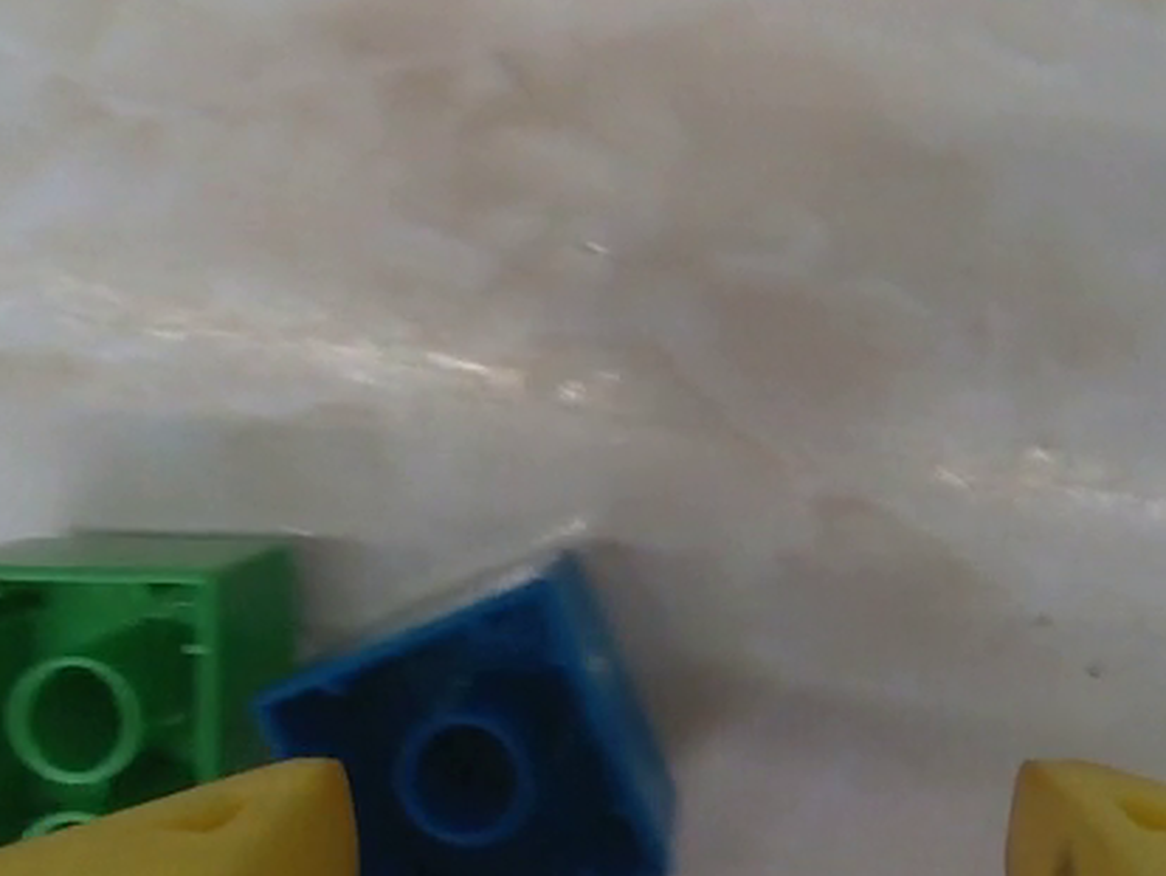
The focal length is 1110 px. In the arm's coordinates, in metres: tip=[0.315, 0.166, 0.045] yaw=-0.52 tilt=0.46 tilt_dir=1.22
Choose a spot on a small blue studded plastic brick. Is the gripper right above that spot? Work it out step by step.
Small blue studded plastic brick: pixel (491, 736)
Going straight down, the gripper lands at: (706, 701)
Offset right in the image: about -0.021 m
Offset up in the image: about 0.001 m
Image right, in the arm's axes = (cos(yaw), sin(yaw)) = (cos(-0.52), sin(-0.52)) = (0.868, -0.497)
Image up, in the arm's axes = (-sin(yaw), cos(yaw)) = (0.497, 0.868)
Move = offset right * image right + offset up * image up = -0.021 * (0.868, -0.497) + 0.001 * (0.497, 0.868) = (-0.018, 0.011) m
Target = tip + move = (0.315, 0.166) + (-0.018, 0.011) = (0.297, 0.177) m
Length of the move = sqrt((-0.018)^2 + 0.011^2) = 0.021 m
Lined up (within 0.02 m)? 0.021 >= 0.02, so no
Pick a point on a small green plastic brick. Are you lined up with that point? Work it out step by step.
Small green plastic brick: pixel (91, 666)
Going straight down, the gripper lands at: (706, 701)
Offset right in the image: about -0.062 m
Offset up in the image: about 0.008 m
Image right, in the arm's axes = (cos(yaw), sin(yaw)) = (cos(-0.52), sin(-0.52)) = (0.868, -0.497)
Image up, in the arm's axes = (-sin(yaw), cos(yaw)) = (0.497, 0.868)
Move = offset right * image right + offset up * image up = -0.062 * (0.868, -0.497) + 0.008 * (0.497, 0.868) = (-0.050, 0.038) m
Target = tip + move = (0.315, 0.166) + (-0.050, 0.038) = (0.265, 0.204) m
Length of the move = sqrt((-0.050)^2 + 0.038^2) = 0.063 m
Lined up (within 0.02 m)? 0.063 >= 0.02, so no
